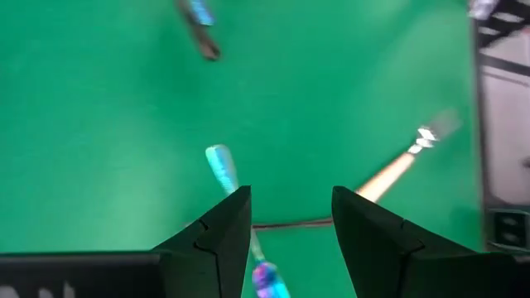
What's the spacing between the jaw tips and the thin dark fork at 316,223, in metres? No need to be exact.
approx. 0.18 m

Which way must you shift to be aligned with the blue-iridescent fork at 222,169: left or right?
left

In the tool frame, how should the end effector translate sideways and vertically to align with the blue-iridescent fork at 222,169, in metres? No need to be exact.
left 0.06 m and down 0.05 m

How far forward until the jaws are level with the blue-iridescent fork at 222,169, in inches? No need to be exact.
approx. 6 in

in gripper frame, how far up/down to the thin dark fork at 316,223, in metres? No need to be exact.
down 0.11 m

